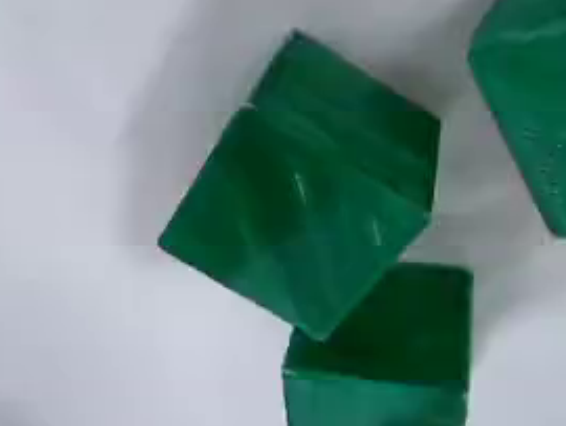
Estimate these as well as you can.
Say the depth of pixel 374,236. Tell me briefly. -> Depth: 8.0cm.
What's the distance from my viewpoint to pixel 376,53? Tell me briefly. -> It's 8.9cm away.
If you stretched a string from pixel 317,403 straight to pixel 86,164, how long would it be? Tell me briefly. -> About 4.5cm apart.
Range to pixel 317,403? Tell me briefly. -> It's about 9.6cm away.
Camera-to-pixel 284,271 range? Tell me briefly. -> Roughly 8.4cm from the viewpoint.
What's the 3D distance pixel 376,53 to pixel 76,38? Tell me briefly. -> That's roughly 3.8cm.
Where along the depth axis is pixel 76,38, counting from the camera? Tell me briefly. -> Roughly 9.2cm from the viewpoint.
